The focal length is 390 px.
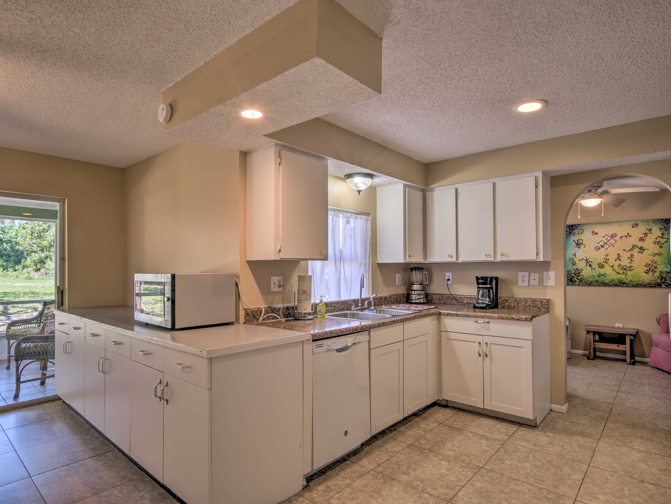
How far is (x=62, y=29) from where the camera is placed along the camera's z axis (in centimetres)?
167

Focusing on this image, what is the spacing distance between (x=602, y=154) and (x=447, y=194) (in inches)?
51.3

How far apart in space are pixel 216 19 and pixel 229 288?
1580 millimetres

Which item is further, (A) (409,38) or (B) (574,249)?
(B) (574,249)

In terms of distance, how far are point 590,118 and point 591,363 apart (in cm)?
367

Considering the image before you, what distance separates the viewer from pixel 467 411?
11.4ft

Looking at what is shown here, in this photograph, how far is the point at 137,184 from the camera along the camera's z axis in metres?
3.86

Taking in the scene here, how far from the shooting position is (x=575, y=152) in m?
3.29

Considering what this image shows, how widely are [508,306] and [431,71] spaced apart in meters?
2.52

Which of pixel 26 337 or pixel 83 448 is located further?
pixel 26 337

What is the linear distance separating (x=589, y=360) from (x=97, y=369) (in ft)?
19.2

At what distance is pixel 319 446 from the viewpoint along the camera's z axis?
2.33 meters

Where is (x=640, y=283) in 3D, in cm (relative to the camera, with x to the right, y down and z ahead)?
(409, 42, 540)

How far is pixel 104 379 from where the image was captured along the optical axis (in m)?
2.65

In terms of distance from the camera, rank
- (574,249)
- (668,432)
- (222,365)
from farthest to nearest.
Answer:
1. (574,249)
2. (668,432)
3. (222,365)

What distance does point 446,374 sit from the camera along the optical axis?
11.6ft

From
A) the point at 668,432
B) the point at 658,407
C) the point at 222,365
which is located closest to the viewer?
the point at 222,365

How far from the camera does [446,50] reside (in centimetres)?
195

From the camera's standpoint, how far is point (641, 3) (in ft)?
5.40

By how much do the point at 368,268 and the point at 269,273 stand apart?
4.35 feet

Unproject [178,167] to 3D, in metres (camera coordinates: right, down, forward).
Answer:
(-1.36, -0.73, 3.33)

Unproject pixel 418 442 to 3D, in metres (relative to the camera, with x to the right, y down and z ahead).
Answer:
(0.59, 1.37, 2.84)

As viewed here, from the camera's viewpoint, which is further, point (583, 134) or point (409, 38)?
point (583, 134)
